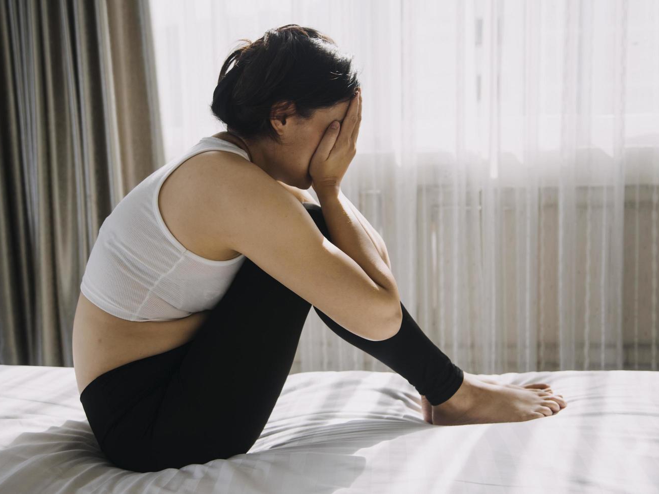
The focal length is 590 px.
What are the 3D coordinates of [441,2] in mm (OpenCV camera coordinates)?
(381, -833, 2013)

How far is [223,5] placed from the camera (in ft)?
7.00

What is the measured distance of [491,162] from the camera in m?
2.05

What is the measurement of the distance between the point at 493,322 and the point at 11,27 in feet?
7.01

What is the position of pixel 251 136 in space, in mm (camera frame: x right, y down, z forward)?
(-139, -197, 1054)

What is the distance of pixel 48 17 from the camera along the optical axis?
2214mm

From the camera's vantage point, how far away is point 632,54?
6.43 feet

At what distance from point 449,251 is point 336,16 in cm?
92

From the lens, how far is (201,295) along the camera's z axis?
97 cm

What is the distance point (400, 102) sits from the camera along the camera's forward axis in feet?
6.86

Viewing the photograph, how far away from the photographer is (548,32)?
1.97 meters

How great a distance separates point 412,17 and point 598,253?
1038 millimetres

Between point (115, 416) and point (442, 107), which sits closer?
point (115, 416)

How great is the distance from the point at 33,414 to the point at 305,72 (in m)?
0.77

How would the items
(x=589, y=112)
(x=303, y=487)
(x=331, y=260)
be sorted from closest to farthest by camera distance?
(x=303, y=487), (x=331, y=260), (x=589, y=112)

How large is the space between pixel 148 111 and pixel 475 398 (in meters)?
1.69

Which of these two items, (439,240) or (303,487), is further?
(439,240)

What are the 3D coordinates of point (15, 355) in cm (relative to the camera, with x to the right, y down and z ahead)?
(-126, 43, 236)

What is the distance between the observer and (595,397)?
1.07 metres

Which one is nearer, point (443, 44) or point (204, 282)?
point (204, 282)

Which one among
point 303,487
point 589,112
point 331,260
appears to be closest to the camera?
point 303,487

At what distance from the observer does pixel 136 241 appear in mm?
925

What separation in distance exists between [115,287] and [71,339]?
1616mm
